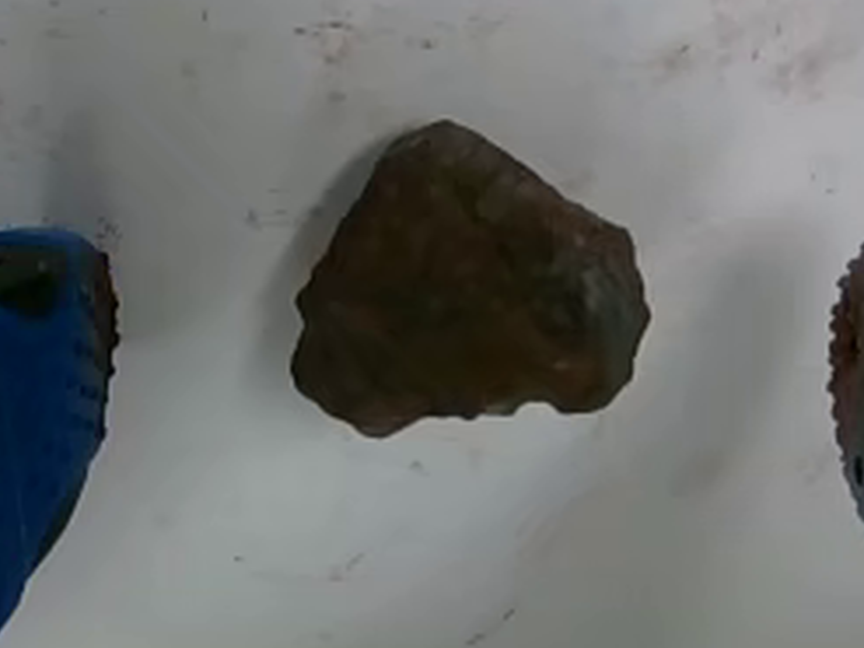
I'm curious how wide the brown rock is.
A: 6.9 cm B: 1.5 cm C: 4.2 cm D: 2.5 cm

D: 2.5 cm

